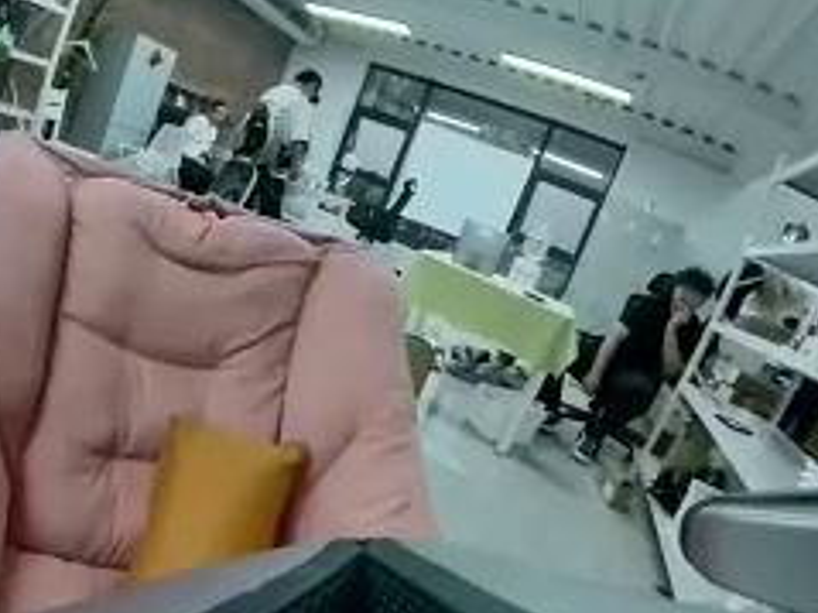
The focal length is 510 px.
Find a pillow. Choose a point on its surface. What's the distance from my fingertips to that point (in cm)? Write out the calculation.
Where the fingertips would meet: at (391, 531), depth ≈ 11.0 cm
Pillow: at (224, 491), depth ≈ 57.1 cm
Forward = object depth - fingertip depth = 57.1 - 11.0 = 46.1 cm
Right of the fingertips ≈ -16.2 cm
Down from the fingertips ≈ 17.7 cm
Straight-line distance = sqrt(forward^2 + right^2 + down^2) = sqrt(46.1^2 + (-16.2)^2 + 17.7^2) = 52.0 cm
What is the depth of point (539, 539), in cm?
180.3
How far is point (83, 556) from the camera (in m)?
0.543
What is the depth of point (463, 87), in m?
4.948
